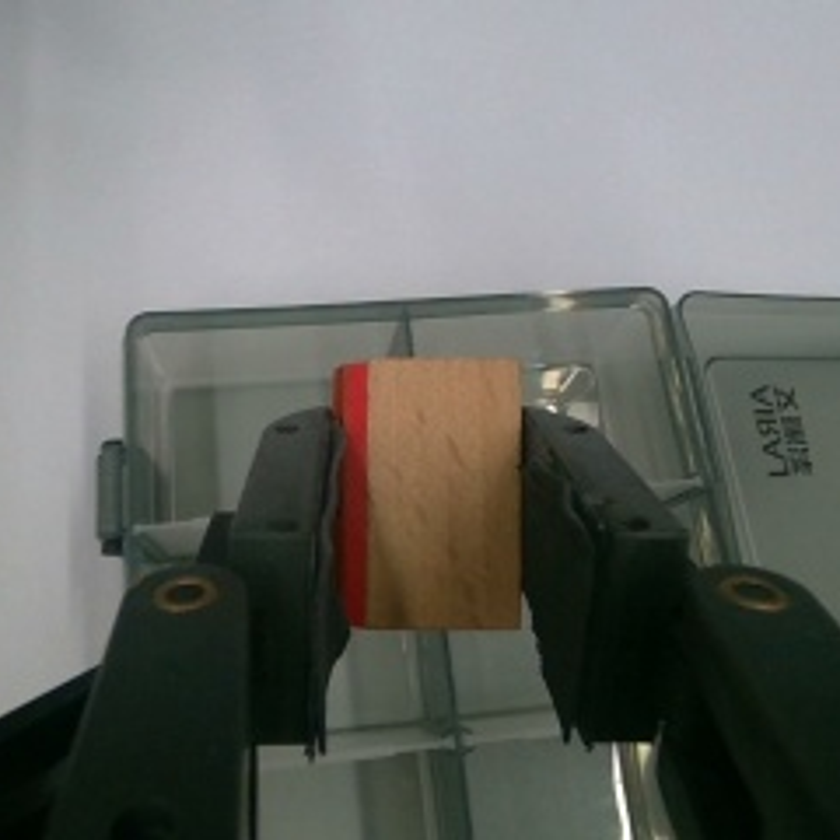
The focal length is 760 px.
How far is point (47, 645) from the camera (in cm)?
18.8
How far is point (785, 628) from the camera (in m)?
0.062
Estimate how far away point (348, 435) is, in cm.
8.7
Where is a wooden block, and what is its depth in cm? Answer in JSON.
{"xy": [428, 411], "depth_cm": 8.7}
